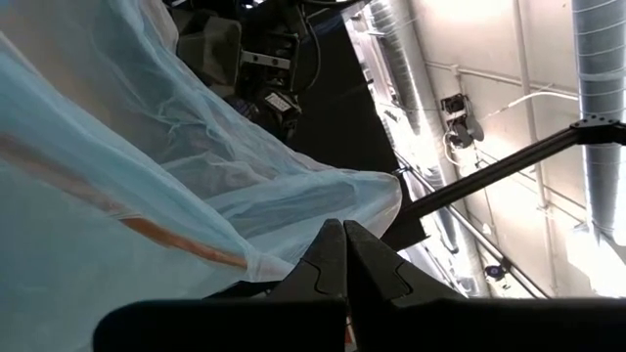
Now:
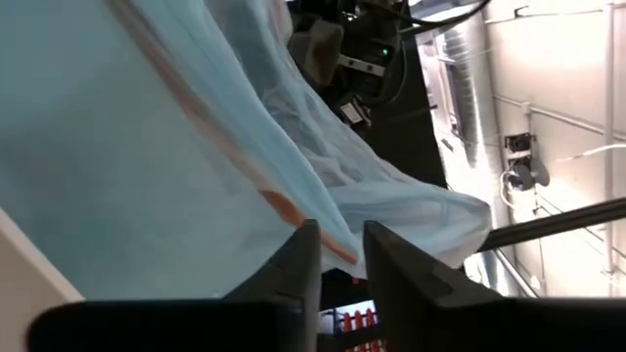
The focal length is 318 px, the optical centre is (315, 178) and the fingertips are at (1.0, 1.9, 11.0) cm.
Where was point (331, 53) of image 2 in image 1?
[231, 51]
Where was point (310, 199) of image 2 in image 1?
[182, 216]
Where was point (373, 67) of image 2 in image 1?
[278, 61]
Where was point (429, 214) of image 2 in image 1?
[342, 198]
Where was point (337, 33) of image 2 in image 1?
[234, 30]
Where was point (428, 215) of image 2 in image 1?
[342, 200]
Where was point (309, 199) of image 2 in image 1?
[181, 216]
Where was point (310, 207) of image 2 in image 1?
[183, 223]
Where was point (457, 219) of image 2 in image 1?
[368, 199]
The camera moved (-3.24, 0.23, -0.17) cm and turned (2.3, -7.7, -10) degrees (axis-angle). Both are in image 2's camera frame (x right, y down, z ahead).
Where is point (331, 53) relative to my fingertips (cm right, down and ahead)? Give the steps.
In image 1: (231, 51)
Lens distortion: small
Corrected for the turn = (231, 51) rotated by (-2.3, 7.7, 10) degrees = (297, 60)
Parallax in x = 297 - 331 = -34 px
Pixels from centre = 297 - 315 = -18 px
Depth = (focal length * move right - pixels from centre * move ahead) / parallax = (318 * (-3.24) - (-18) * (-0.17)) / (-34) = (-1030.32 - 3.06) / (-34) = -1033.38 / (-34) = 30.4 cm
Right of the camera = (x - centre x) * depth / focal length = (331 - 315) * 30.4 / 318 = 1.5 cm
Down from the camera = (y - centre y) * depth / focal length = (53 - 178) * 30.4 / 318 = -11.9 cm
Offset = (right, down, depth) - fingertips = (1.5, -11.9, 30.4) - (1.0, 1.9, 11.0) = (0.5, -13.8, 19.4) cm
Would the fingertips close on that exact spot? no
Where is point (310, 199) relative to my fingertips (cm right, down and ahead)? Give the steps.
In image 1: (182, 216)
Lens distortion: small
Corrected for the turn = (182, 216) rotated by (-2.3, 7.7, 10) degrees = (224, 208)
Parallax in x = 224 - 310 = -86 px
Pixels from centre = 224 - 315 = -91 px
Depth = (focal length * move right - pixels from centre * move ahead) / parallax = (318 * (-3.24) - (-91) * (-0.17)) / (-86) = (-1030.32 - 15.47) / (-86) = -1045.79 / (-86) = 12.2 cm
Right of the camera = (x - centre x) * depth / focal length = (310 - 315) * 12.2 / 318 = -0.2 cm
Down from the camera = (y - centre y) * depth / focal length = (199 - 178) * 12.2 / 318 = 0.8 cm
Offset = (right, down, depth) - fingertips = (-0.2, 0.8, 12.2) - (1.0, 1.9, 11.0) = (-1.2, -1.1, 1.2) cm
Would the fingertips close on that exact spot? no
